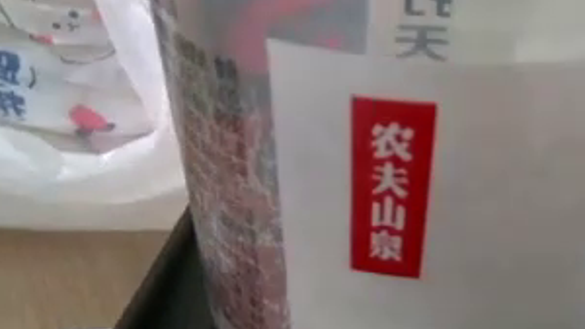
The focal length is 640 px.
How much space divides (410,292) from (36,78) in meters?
0.43

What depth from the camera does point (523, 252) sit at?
0.06m

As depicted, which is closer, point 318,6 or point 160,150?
point 318,6

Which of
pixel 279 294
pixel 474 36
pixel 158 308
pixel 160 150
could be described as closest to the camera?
pixel 474 36

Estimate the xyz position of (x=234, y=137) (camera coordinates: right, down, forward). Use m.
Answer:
(-0.006, -0.003, 0.065)

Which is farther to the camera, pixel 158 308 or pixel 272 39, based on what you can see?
pixel 158 308

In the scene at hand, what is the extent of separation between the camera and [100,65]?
0.46 metres

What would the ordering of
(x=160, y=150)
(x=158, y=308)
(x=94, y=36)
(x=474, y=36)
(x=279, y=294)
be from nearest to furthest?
(x=474, y=36), (x=279, y=294), (x=158, y=308), (x=160, y=150), (x=94, y=36)

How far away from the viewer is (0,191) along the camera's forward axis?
0.30m

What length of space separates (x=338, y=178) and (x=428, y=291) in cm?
1.6

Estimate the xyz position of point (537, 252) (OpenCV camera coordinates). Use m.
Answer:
(0.024, 0.009, 0.061)

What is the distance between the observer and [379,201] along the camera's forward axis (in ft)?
0.20

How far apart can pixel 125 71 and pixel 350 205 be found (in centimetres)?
42.0

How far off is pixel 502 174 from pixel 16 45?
1.466 feet

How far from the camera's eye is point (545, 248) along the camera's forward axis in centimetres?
6.0

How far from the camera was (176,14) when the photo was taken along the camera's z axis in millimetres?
64

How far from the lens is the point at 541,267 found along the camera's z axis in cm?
6.2

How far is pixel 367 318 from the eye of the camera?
69mm

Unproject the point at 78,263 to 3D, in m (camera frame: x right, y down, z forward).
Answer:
(-0.123, 0.058, 0.376)

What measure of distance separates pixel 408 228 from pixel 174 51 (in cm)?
3.0

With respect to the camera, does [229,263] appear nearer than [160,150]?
Yes

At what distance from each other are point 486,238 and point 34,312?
0.33 meters

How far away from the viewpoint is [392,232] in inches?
2.43
